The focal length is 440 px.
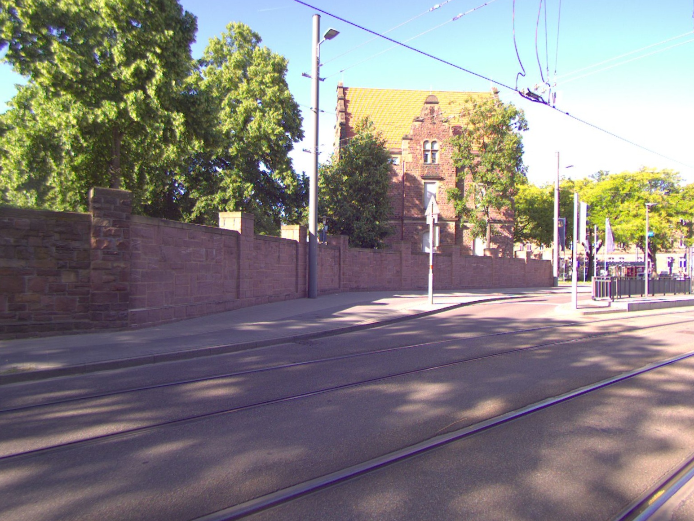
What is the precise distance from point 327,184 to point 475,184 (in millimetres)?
18849

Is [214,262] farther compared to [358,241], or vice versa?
[358,241]

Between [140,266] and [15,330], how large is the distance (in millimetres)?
2493

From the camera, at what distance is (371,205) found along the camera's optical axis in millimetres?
26286

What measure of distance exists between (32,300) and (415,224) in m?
38.5

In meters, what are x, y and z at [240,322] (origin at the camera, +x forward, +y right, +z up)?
(9.88, -2.42, -1.35)

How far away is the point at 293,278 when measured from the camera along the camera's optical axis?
54.1 ft

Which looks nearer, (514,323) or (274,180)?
(514,323)

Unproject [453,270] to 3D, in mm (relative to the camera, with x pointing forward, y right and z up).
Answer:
(28168, 6621, -603)

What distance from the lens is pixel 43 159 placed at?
46.8 ft

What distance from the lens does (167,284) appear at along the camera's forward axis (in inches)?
393

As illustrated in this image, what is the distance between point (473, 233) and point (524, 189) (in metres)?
24.1

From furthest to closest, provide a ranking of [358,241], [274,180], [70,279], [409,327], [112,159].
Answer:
[274,180], [358,241], [112,159], [409,327], [70,279]

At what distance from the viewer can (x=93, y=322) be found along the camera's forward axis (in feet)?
27.6

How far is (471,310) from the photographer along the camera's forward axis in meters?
15.2

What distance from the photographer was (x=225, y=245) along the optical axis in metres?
12.2

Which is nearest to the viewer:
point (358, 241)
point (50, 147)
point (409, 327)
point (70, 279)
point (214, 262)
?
point (70, 279)

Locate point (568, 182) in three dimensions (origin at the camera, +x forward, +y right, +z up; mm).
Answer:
(61057, 29282, 9931)

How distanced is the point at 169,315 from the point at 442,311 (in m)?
8.76

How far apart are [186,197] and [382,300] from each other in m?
23.7

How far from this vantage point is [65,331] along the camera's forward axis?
8109 millimetres

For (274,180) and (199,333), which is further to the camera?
(274,180)

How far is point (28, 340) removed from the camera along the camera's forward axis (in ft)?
23.8
